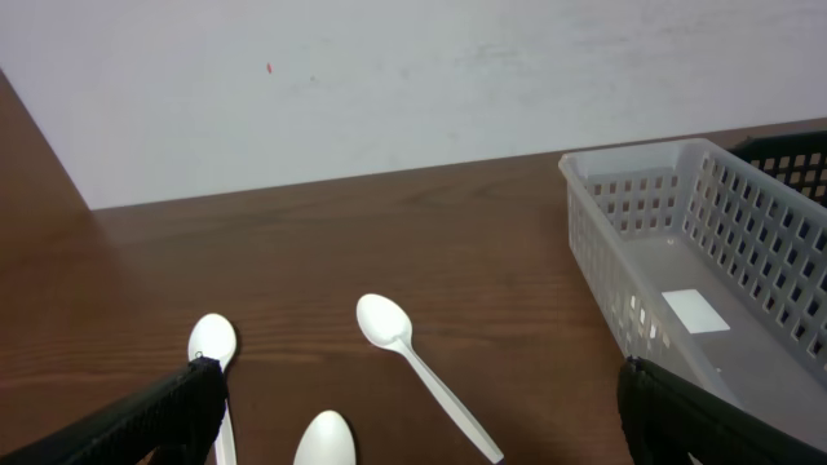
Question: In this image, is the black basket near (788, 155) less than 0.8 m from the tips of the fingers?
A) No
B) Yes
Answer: B

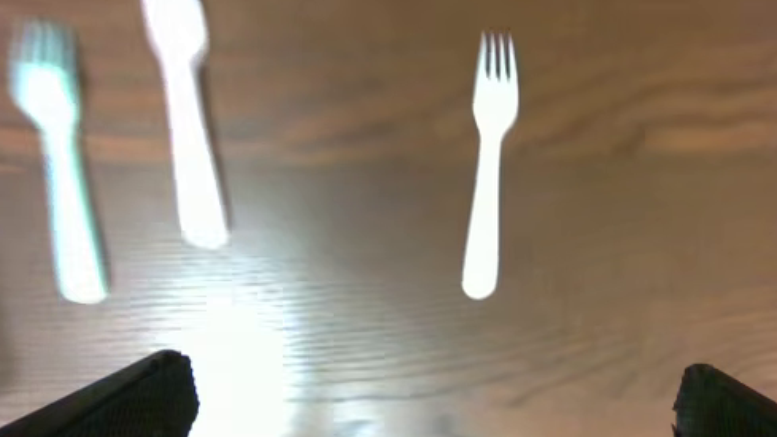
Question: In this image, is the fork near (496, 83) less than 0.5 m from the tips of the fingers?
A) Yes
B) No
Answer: A

